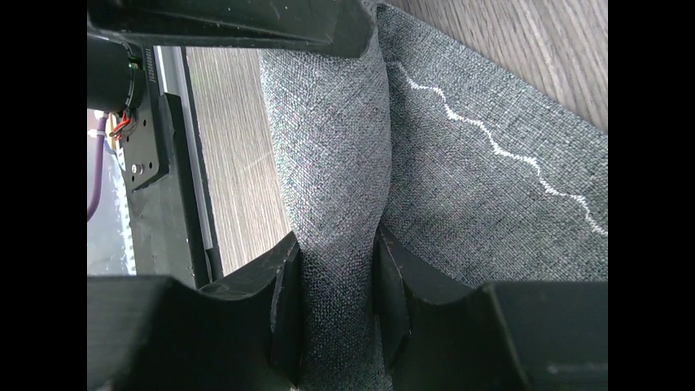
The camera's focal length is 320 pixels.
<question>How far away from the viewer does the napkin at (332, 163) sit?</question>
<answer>Roughly 116 millimeters.</answer>
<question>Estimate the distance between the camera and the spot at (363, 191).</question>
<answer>Roughly 121 millimeters.</answer>
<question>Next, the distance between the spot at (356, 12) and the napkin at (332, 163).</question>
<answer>Roughly 50 millimeters.</answer>
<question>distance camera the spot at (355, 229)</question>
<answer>Roughly 120 millimeters.</answer>
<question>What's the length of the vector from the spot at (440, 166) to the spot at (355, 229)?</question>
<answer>Roughly 46 millimeters.</answer>
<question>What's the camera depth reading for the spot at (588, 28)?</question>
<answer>Roughly 104 millimeters.</answer>
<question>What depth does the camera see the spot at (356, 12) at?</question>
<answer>Roughly 102 millimeters.</answer>
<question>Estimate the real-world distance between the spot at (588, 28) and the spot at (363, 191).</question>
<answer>Roughly 92 millimeters.</answer>
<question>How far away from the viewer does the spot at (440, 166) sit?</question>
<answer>Roughly 134 millimeters.</answer>
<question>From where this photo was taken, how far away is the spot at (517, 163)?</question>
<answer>Roughly 117 millimeters.</answer>
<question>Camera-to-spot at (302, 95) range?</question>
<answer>Roughly 116 millimeters.</answer>
